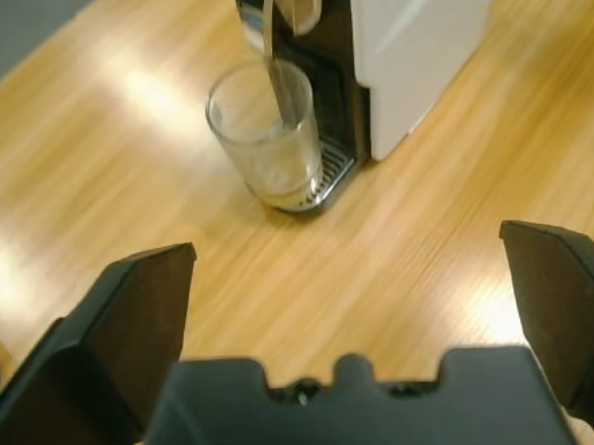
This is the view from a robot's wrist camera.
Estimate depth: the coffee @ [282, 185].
roughly 12.5 in
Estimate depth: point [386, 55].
roughly 10.7 in
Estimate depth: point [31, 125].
roughly 18.3 in
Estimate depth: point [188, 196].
roughly 15.5 in
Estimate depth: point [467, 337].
roughly 11.4 in
